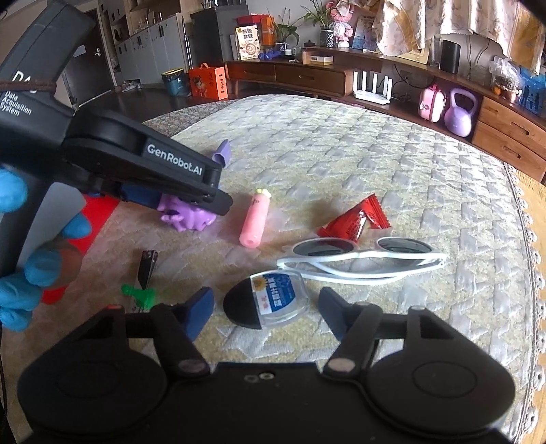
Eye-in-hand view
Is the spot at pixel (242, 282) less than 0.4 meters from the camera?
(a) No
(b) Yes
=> (b)
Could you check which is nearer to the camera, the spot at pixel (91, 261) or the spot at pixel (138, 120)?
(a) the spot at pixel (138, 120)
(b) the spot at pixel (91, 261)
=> (b)
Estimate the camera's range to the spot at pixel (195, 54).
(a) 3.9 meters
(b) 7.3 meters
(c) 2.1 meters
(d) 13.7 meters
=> (c)
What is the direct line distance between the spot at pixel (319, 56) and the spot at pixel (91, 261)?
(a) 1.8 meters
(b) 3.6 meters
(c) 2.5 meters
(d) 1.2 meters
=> (a)
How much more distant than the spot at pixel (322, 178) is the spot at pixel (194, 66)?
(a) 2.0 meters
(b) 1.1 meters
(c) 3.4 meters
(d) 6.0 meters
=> (a)
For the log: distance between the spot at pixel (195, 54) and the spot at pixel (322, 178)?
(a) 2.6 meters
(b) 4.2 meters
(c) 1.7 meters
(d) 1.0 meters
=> (a)
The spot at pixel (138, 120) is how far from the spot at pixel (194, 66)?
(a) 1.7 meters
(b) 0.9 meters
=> (b)
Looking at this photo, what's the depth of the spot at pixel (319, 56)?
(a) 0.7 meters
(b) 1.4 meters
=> (b)
